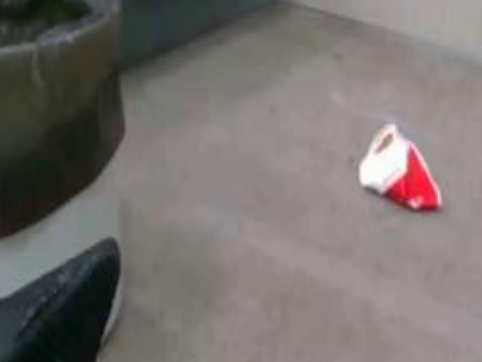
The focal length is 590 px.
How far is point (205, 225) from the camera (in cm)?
80.0
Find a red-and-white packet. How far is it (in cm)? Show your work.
Position in the image: (393, 170)
Edges: (367, 150), (435, 181)
Size in the image = sqrt((435 - 367)**2 + (181 - 150)**2) = 75 px
Physical size ~ 11.8 cm
Depth = focal length * physical size / size in the image = 590 * 11.8 / 75 = 92.8 cm
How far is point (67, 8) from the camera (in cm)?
60.6
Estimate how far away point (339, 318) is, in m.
0.68
